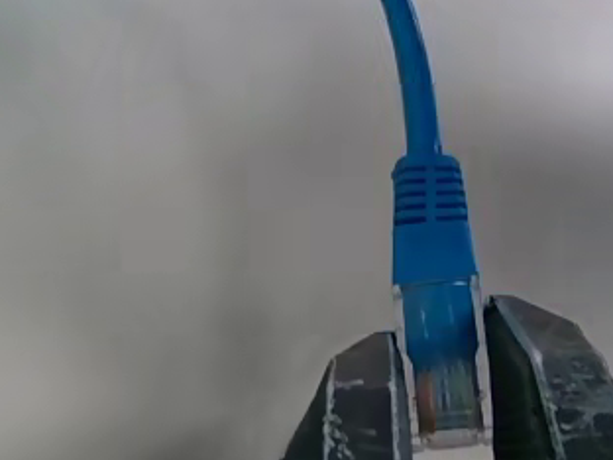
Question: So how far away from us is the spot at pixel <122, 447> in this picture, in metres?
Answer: 0.120 m

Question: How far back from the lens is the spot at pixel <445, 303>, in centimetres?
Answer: 9.7 cm

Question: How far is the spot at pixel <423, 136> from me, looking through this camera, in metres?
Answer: 0.115 m

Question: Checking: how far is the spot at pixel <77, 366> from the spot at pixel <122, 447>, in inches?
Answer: 0.7 in

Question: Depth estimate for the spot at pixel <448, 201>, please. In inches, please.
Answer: 4.1 in

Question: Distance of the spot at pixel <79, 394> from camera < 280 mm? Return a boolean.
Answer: true

